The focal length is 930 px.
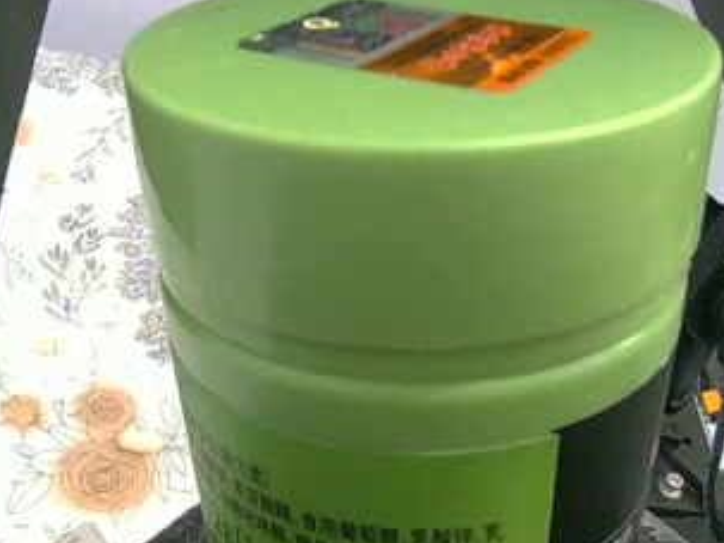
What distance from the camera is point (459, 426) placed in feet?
0.233

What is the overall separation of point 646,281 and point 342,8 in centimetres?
3.8

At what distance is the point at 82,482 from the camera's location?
1.423 feet

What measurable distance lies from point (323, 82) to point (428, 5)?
0.90 inches

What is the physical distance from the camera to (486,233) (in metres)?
0.063

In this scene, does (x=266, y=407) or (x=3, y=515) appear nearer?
(x=266, y=407)

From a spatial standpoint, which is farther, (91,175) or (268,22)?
(91,175)

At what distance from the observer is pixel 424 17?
8.6 cm

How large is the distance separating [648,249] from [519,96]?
0.015 meters

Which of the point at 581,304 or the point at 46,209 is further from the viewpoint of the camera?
the point at 46,209

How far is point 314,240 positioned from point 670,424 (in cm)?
49.1

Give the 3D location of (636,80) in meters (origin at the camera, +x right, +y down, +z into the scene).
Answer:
(0.020, -0.014, 0.070)

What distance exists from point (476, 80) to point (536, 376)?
0.074ft

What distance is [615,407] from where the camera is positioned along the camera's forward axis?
7.6 cm

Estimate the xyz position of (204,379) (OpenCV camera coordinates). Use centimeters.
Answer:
(-1.3, 0.9, 7.9)

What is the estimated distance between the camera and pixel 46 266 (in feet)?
1.766

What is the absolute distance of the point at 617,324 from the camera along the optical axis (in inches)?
2.82

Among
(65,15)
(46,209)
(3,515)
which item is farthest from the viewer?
(65,15)

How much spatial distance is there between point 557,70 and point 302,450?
0.036 m

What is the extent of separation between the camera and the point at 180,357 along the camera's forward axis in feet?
0.272

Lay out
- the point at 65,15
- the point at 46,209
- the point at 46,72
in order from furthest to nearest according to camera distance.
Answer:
1. the point at 65,15
2. the point at 46,72
3. the point at 46,209

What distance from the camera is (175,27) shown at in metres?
0.086

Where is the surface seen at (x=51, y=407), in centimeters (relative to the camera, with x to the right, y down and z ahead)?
(-15.2, 6.7, 46.3)
